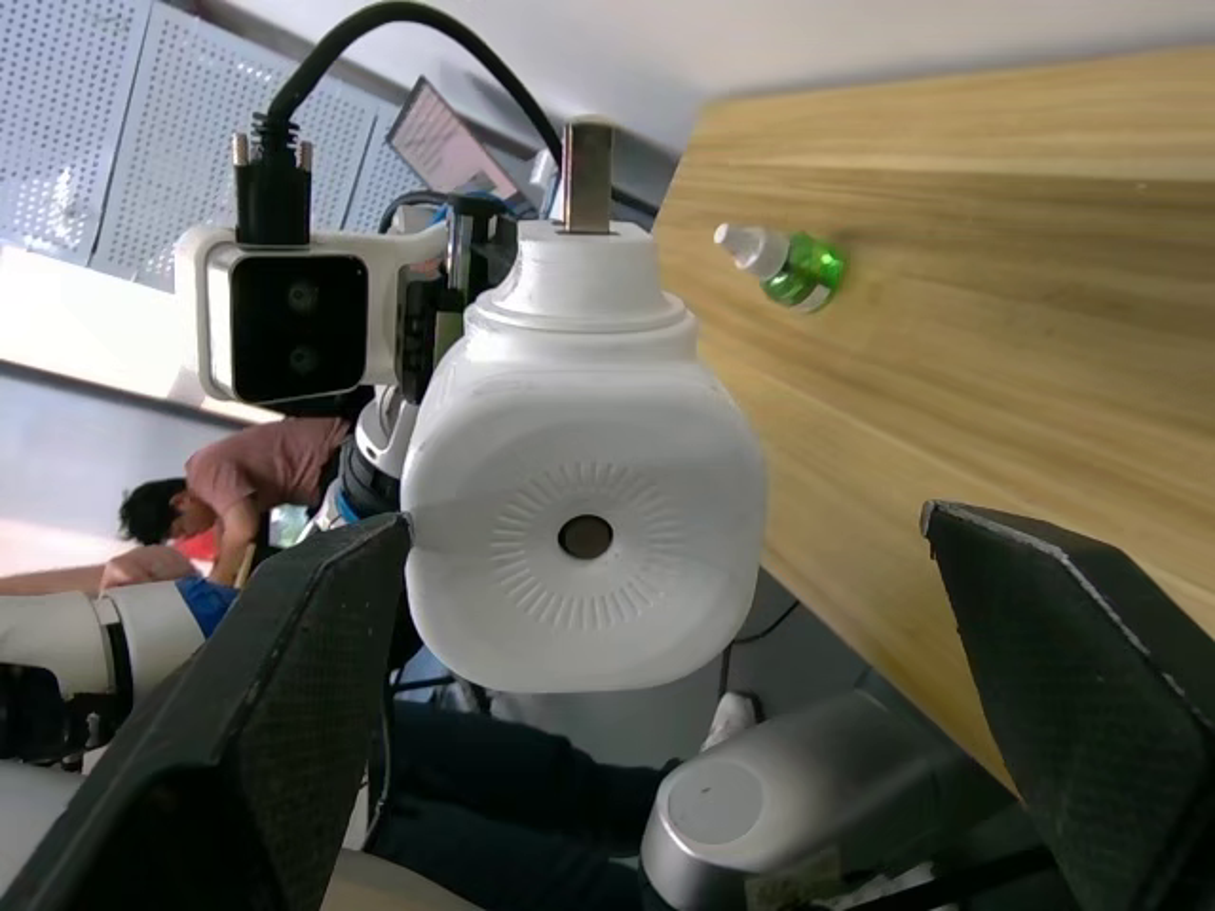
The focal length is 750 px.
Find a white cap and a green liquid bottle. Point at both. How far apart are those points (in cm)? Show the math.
White cap: pixel (756, 247), depth ≈ 42.8 cm
Green liquid bottle: pixel (800, 270), depth ≈ 43.5 cm
Difference in the image plane ≈ 2.9 cm
Depth difference = 43.5 − 42.8 = 0.7 cm
Distance = √(difference in the image plane² + depth difference²) = √(2.9² + 0.7²) = 3.0 cm
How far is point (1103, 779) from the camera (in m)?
0.067
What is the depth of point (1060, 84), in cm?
34.6
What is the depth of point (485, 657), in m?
0.116
